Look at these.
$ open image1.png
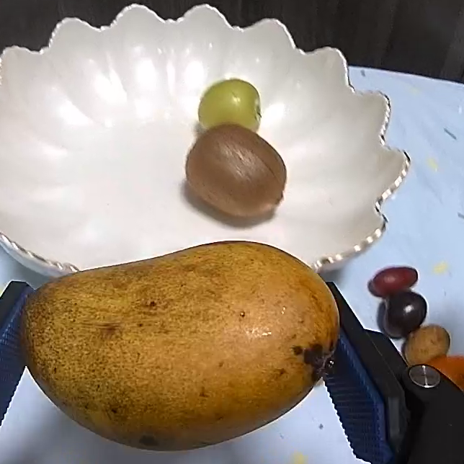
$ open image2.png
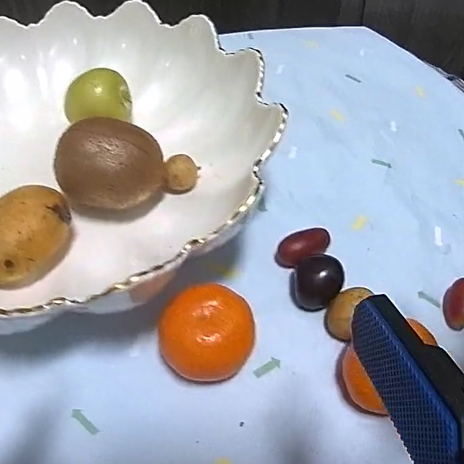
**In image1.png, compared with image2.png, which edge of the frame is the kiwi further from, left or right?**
Left

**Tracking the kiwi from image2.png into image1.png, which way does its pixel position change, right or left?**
Right

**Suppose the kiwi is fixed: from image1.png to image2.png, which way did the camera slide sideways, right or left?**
Right

